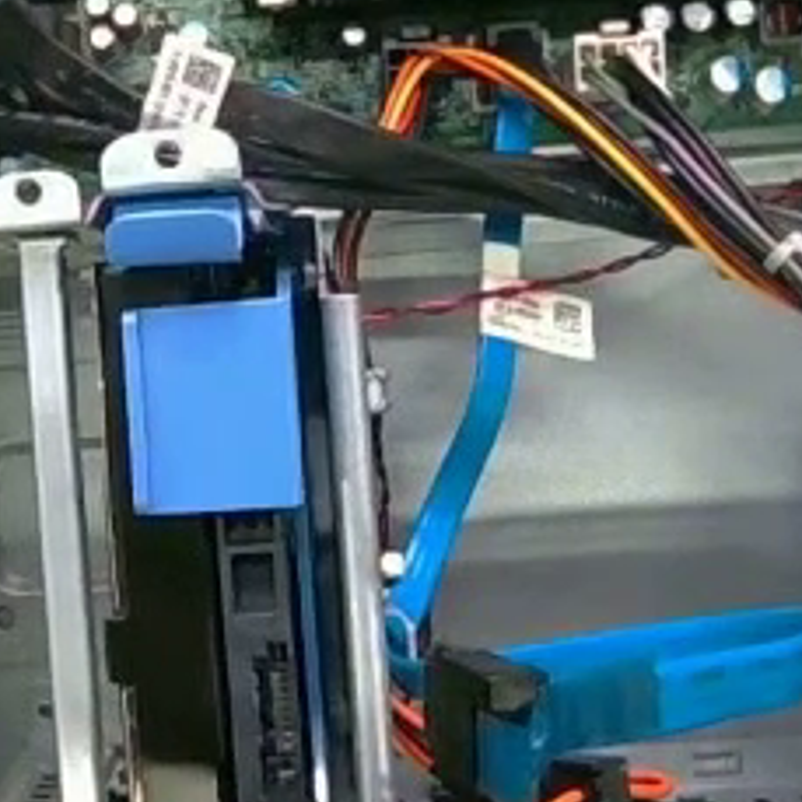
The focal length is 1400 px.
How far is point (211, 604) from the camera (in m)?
0.179
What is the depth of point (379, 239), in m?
0.329
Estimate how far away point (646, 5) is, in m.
0.301
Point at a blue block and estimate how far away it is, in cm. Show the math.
Position in the image: (211, 404)
Endpoints: (206, 307), (220, 514)
Size in the image = √((220 − 206)² + (514 − 307)²) = 207 px
Real size ≈ 2.6 cm
Distance from the camera = focal length × real size ÷ size in the image = 1400 × 2.6 ÷ 207 = 17.6 cm
